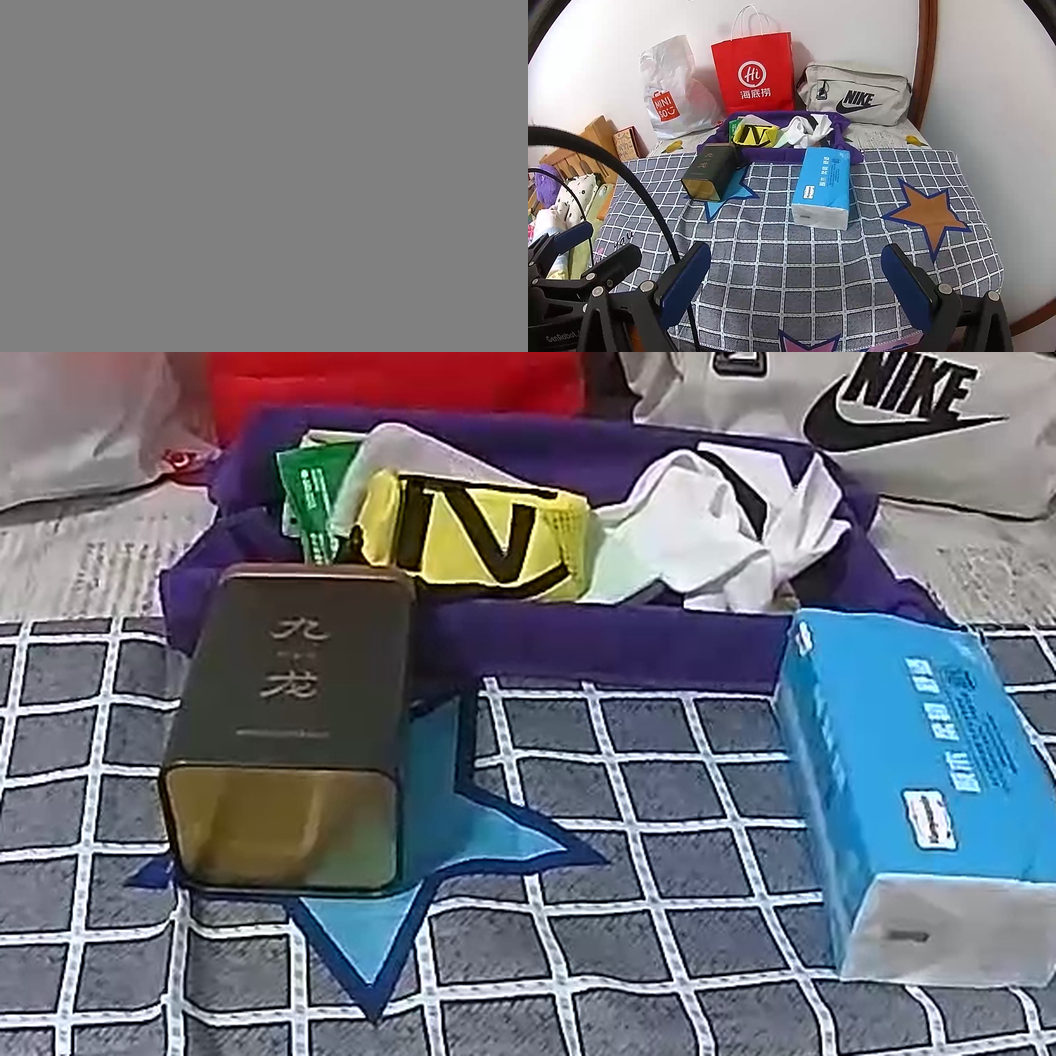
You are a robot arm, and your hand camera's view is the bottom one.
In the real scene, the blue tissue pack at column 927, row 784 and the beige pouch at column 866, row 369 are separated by 35.9 cm, point to point.
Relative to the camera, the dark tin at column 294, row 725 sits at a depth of 34.0 cm.
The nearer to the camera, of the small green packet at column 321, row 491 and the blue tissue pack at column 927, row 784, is the blue tissue pack.
